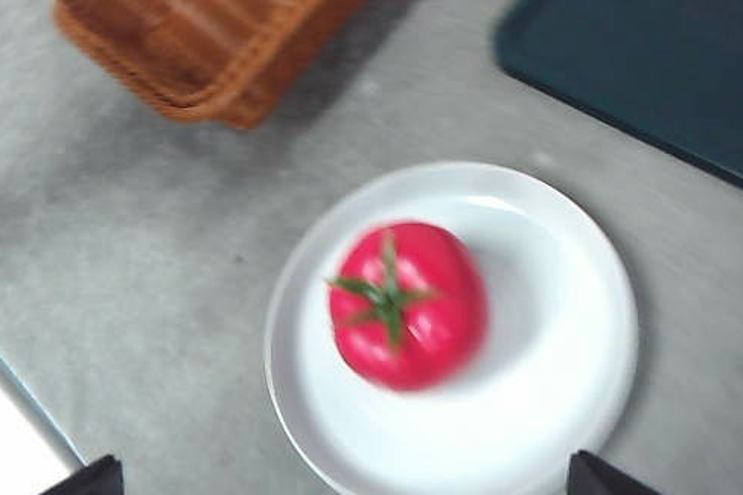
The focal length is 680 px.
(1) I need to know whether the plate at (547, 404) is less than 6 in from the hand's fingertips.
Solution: Nope.
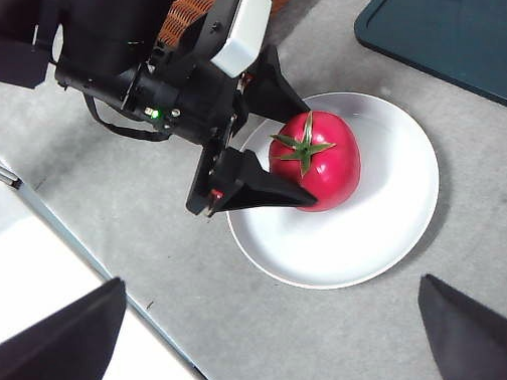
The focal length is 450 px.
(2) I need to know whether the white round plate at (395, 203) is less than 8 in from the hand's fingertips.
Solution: Nope.
